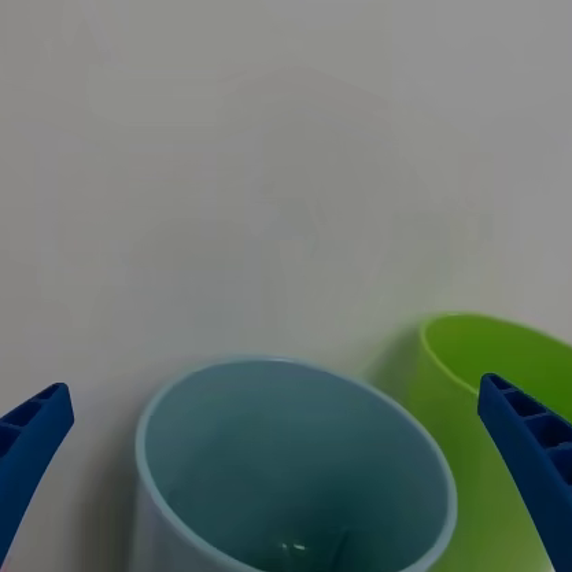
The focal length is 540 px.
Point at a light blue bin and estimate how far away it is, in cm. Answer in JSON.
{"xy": [290, 515], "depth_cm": 38.4}
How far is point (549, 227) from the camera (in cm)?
55.1
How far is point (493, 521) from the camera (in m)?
0.387
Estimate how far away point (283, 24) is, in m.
0.284
